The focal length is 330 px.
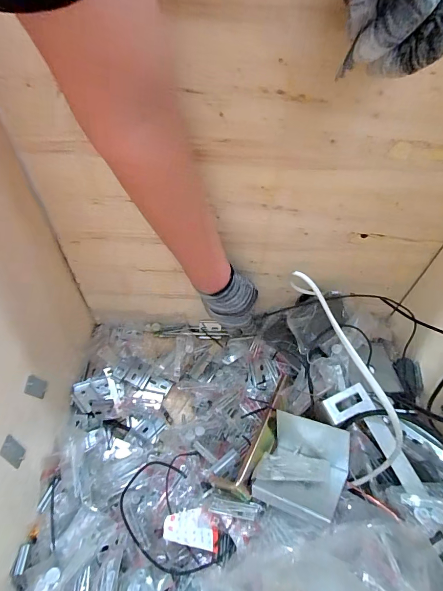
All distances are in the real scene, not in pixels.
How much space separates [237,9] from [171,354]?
45.9 centimetres

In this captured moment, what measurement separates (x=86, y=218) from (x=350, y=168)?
323mm

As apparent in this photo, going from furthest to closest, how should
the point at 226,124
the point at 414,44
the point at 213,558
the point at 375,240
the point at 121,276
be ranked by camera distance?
the point at 121,276, the point at 375,240, the point at 213,558, the point at 226,124, the point at 414,44

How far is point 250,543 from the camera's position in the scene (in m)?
0.39

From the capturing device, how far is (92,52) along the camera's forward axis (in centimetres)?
22.4

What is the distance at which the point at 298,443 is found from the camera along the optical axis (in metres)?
0.44

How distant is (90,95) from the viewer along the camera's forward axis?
0.791 feet

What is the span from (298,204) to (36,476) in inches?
18.55

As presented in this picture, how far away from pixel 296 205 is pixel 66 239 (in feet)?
0.99

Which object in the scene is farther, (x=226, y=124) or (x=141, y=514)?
(x=141, y=514)

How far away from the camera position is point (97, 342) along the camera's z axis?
573mm

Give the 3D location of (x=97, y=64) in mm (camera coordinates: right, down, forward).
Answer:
(-86, -160, 229)

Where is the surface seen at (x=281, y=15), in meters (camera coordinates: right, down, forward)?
(0.049, -0.230, 0.273)

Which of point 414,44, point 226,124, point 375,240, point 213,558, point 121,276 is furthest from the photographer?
point 121,276

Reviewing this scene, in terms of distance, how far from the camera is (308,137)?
34.6cm

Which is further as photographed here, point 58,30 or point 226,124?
point 226,124

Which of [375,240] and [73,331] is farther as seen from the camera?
[73,331]

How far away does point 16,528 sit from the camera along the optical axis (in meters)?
0.38

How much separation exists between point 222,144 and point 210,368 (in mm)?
358

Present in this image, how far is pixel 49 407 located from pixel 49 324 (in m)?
0.11

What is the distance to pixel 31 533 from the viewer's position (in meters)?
0.41

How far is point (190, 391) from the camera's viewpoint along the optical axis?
534 mm

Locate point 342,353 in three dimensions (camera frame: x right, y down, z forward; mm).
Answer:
(177, 85, 484)
